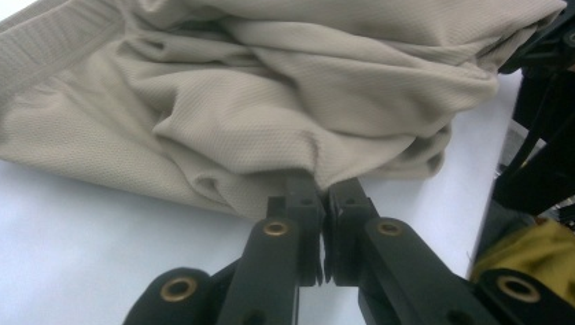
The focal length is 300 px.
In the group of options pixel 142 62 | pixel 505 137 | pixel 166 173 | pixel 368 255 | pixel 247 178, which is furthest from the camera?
pixel 505 137

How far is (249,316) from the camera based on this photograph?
0.049 meters

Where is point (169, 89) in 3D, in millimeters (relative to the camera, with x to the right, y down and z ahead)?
(-49, -30, 123)

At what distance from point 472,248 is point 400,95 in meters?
0.129

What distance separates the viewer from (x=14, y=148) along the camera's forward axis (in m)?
0.138

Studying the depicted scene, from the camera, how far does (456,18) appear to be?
0.335ft

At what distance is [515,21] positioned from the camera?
4.51 inches

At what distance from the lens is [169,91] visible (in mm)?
124

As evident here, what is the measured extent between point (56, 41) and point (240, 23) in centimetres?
12.7

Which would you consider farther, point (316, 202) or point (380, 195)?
point (380, 195)

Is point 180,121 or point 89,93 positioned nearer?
point 180,121

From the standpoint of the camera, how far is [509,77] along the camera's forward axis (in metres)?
0.294

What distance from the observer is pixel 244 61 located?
12.5 centimetres

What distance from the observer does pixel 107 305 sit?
135 mm

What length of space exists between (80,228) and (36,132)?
2.00 inches

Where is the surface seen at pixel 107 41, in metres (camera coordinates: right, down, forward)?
(-0.109, -0.074, 0.180)

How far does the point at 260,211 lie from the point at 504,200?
0.366 m

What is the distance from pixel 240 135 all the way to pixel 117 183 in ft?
0.223

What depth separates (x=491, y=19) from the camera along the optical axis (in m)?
0.108

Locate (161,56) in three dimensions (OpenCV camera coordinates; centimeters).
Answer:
(-6.3, -5.3, 14.9)

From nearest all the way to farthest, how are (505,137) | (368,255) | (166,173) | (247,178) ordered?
1. (368,255)
2. (247,178)
3. (166,173)
4. (505,137)

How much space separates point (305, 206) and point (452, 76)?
6.6cm

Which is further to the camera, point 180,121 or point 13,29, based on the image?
point 13,29
